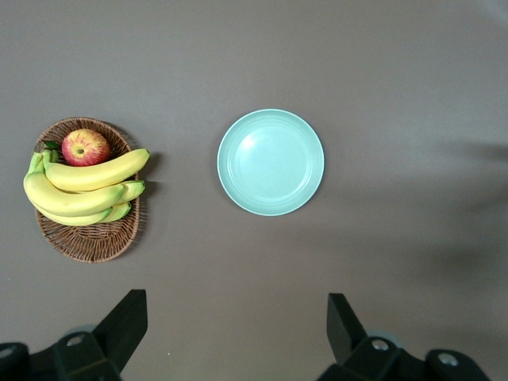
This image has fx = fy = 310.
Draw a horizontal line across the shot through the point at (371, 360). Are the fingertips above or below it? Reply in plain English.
In the shot, the fingertips are above the point at (371, 360).
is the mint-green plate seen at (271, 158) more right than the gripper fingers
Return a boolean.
True
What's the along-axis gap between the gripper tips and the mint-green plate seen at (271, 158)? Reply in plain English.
0.436 metres or so.
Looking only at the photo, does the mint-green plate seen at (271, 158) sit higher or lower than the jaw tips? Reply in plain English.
The mint-green plate seen at (271, 158) is higher in the photo.
